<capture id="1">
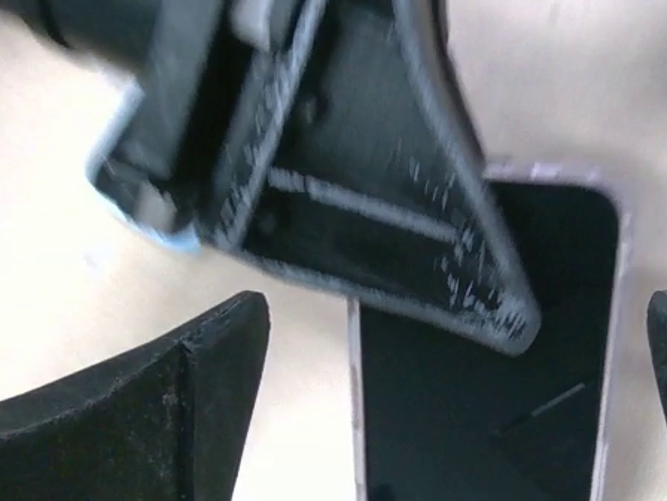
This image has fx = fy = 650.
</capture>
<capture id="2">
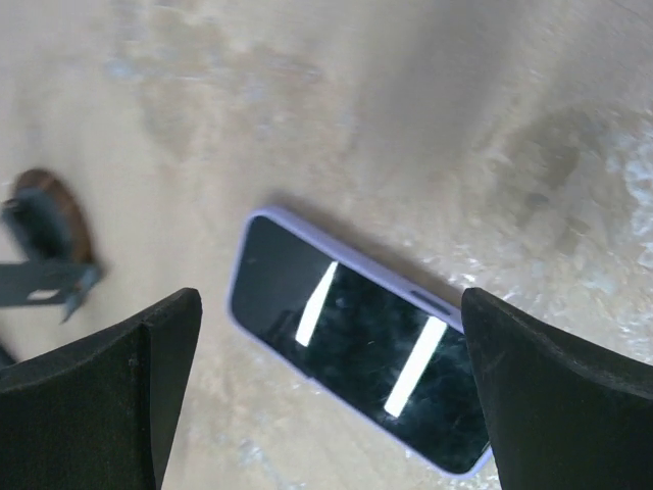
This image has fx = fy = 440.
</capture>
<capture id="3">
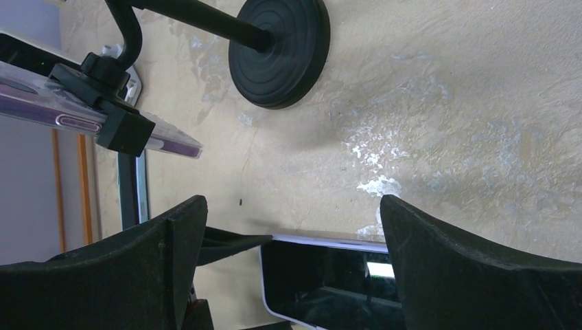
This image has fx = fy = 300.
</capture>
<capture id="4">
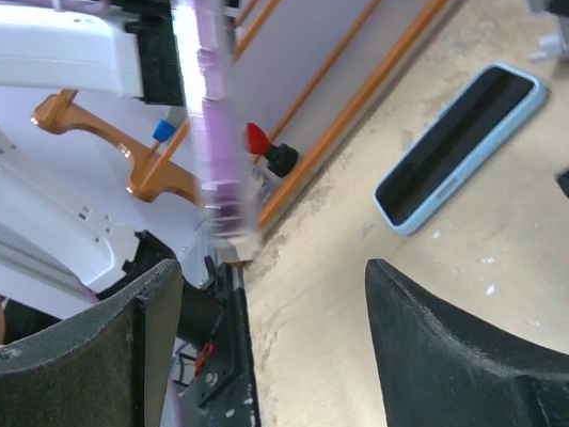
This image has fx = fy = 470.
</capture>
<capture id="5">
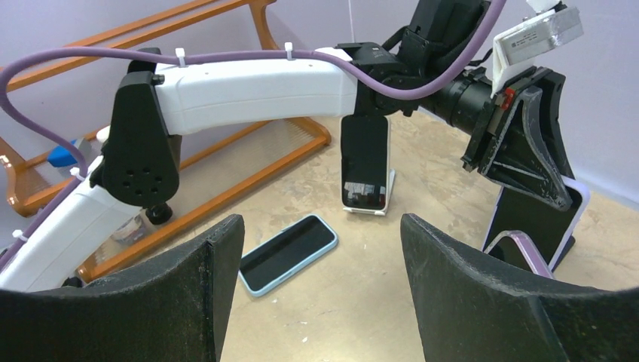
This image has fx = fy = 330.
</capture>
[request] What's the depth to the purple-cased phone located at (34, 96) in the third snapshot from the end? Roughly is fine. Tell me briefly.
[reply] 0.14 metres or so.
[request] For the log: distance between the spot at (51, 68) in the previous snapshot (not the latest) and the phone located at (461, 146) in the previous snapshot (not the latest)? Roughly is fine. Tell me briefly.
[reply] roughly 0.31 metres
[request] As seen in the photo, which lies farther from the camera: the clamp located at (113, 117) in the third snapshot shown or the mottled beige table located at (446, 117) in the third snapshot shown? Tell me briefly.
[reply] The mottled beige table sits farther back.
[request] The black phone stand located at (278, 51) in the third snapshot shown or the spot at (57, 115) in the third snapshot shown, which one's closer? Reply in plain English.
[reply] Going with the spot at (57, 115) in the third snapshot shown.
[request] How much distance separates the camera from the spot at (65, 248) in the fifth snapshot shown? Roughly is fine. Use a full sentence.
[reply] The camera is 0.34 metres from the spot at (65, 248) in the fifth snapshot shown.
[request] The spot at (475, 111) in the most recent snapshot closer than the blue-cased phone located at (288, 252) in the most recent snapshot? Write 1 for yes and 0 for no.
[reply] 1
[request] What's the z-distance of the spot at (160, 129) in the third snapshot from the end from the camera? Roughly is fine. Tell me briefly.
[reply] About 0.20 metres.
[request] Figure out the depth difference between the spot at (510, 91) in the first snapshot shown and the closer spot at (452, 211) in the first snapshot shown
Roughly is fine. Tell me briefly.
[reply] Estimated 0.11 metres.
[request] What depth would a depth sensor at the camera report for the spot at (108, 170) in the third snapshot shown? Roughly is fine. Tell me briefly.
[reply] Around 0.53 metres.
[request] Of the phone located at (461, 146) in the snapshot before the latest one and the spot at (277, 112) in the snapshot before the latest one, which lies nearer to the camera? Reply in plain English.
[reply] Going with the phone located at (461, 146) in the snapshot before the latest one.
